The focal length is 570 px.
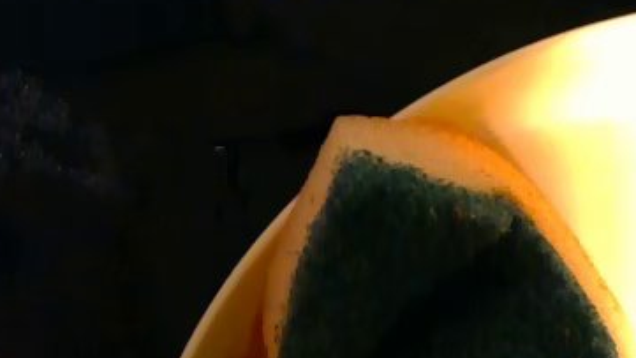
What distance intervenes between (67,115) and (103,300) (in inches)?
1.33

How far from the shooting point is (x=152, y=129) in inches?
4.03

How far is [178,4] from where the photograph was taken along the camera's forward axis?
4.00 inches

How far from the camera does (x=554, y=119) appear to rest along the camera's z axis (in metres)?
0.095

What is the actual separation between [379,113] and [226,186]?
3.0cm

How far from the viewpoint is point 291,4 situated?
3.95 inches

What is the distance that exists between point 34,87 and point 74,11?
0.015 metres

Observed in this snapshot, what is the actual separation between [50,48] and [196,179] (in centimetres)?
3.5

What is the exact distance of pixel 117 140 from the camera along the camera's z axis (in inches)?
4.05

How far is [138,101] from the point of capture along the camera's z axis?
103 mm

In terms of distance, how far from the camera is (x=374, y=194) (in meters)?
0.071

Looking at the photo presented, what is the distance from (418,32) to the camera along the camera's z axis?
99 mm

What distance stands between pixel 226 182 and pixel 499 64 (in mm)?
50

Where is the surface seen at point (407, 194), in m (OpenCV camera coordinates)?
(0.011, 0.002, 0.071)

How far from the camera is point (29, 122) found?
0.340 ft

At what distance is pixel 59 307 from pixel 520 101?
8.9 centimetres

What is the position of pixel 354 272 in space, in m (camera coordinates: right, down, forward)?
(0.005, 0.012, 0.073)

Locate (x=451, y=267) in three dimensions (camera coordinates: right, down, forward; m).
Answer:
(0.017, 0.011, 0.072)
